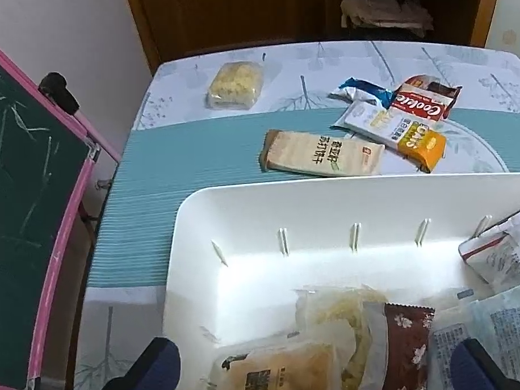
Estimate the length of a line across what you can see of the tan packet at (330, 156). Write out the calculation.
Actual size ≈ 12.4 cm
Opposite edges: (263, 149), (379, 162)
Size in the image = √((379 − 263)² + (162 − 149)²) = 117 px
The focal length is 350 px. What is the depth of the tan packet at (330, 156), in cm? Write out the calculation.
Depth = focal length × actual size / size in the image = 350 × 12.4 / 117 = 37.1 cm
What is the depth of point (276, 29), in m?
1.370
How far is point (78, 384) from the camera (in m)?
0.245
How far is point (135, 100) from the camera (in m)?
1.331
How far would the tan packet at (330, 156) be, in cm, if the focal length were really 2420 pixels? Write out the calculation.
Depth = focal length × actual size / size in the image = 2420 × 12.4 / 117 = 256.5 cm
